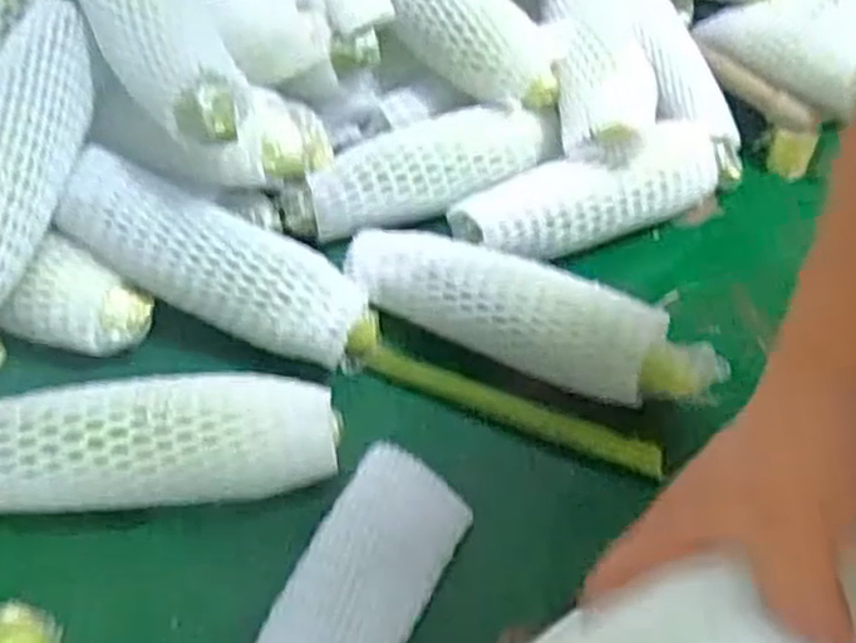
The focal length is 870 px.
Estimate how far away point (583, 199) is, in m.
0.624
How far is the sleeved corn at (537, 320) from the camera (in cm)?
56.5
